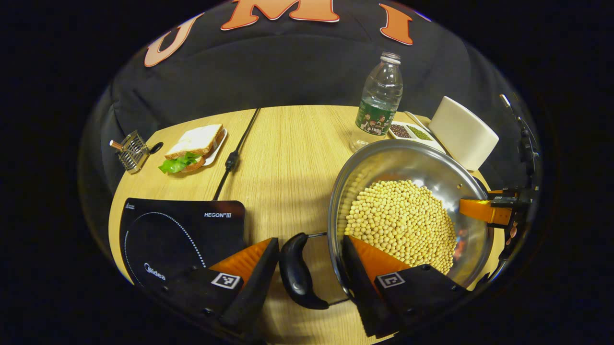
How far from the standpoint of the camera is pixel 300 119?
1.149 feet

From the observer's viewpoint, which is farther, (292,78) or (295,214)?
(292,78)

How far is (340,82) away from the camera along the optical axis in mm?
357

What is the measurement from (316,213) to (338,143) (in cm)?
16.6

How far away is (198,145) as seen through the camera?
216mm

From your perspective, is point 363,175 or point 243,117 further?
point 243,117

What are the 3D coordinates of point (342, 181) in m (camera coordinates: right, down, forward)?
(0.033, 0.008, 0.136)

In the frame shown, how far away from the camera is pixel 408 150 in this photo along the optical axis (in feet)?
0.570

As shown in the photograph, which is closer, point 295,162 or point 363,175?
point 363,175

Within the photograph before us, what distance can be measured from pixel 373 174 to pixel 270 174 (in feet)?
0.502

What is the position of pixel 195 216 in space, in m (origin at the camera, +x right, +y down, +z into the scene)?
(-0.120, 0.053, 0.125)

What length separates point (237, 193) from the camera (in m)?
0.204

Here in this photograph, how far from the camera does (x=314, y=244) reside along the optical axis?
16.2 centimetres

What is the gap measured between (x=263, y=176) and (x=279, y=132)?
131 millimetres

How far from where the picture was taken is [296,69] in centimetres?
31.4

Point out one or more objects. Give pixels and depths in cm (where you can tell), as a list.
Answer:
- steel pot [383, 149]: 17.0 cm
- small metal rack [132, 151]
- black induction cooktop [177, 235]
- black cable [235, 153]

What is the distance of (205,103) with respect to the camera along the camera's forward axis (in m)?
0.356

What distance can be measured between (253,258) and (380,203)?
0.162 meters
